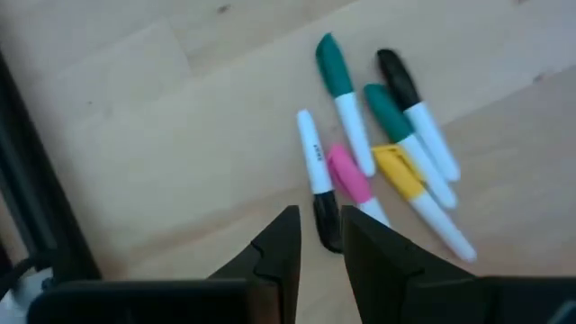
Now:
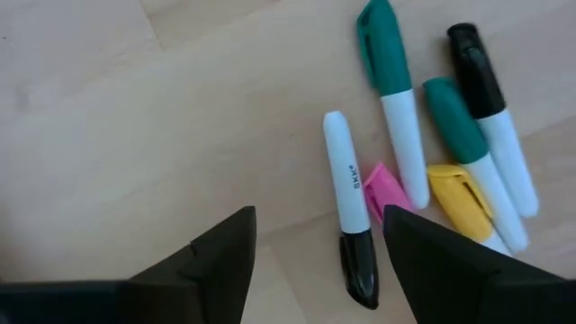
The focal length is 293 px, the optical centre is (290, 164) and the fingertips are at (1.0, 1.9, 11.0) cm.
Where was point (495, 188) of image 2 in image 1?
[422, 158]
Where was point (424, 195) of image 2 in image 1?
[371, 167]
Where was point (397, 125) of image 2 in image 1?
[346, 116]
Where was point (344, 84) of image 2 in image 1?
[310, 92]
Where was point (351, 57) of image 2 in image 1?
[315, 76]
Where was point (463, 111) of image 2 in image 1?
[393, 105]
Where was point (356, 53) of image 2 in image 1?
[318, 73]
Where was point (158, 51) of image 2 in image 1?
[192, 78]
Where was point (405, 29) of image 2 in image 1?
[348, 54]
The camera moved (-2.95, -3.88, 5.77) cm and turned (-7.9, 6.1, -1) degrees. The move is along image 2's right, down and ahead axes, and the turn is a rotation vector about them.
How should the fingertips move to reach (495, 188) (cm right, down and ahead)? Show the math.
Match in image 1: (422, 158)
Lens distortion: small
Corrected for the turn = (422, 158) rotated by (7.9, -6.1, 1) degrees = (388, 120)
Disparity in x = 388 − 495 = -107 px
Pixels from centre = 388 − 290 = 98 px
Depth = (focal length × move right − pixels from centre × move ahead) ÷ disparity = (293 × (-2.95) − 98 × 5.77) ÷ (-107) = (-864.35 − 565.46) ÷ (-107) = -1429.81 ÷ (-107) = 13.4 cm
Right of the camera = (x − centre x) × depth ÷ focal length = (495 − 290) × 13.4 ÷ 293 = 9.4 cm
Down from the camera = (y − centre y) × depth ÷ focal length = (188 − 164) × 13.4 ÷ 293 = 1.1 cm
From the fingertips = (right, down, depth) − fingertips = (9.4, 1.1, 13.4) − (1.0, 1.9, 11.0) = (8.4, -0.8, 2.4) cm
If I closed now, would that point be between the fingertips? no
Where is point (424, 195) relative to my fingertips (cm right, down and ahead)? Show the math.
Match in image 1: (371, 167)
Lens distortion: small
Corrected for the turn = (371, 167) rotated by (7.9, -6.1, 1) degrees = (339, 128)
Disparity in x = 339 − 424 = -85 px
Pixels from centre = 339 − 290 = 49 px
Depth = (focal length × move right − pixels from centre × move ahead) ÷ disparity = (293 × (-2.95) − 49 × 5.77) ÷ (-85) = (-864.35 − 282.73) ÷ (-85) = -1147.08 ÷ (-85) = 13.5 cm
Right of the camera = (x − centre x) × depth ÷ focal length = (424 − 290) × 13.5 ÷ 293 = 6.2 cm
Down from the camera = (y − centre y) × depth ÷ focal length = (195 − 164) × 13.5 ÷ 293 = 1.4 cm
From the fingertips = (right, down, depth) − fingertips = (6.2, 1.4, 13.5) − (1.0, 1.9, 11.0) = (5.2, -0.5, 2.5) cm
If I closed now, would that point be between the fingertips? no
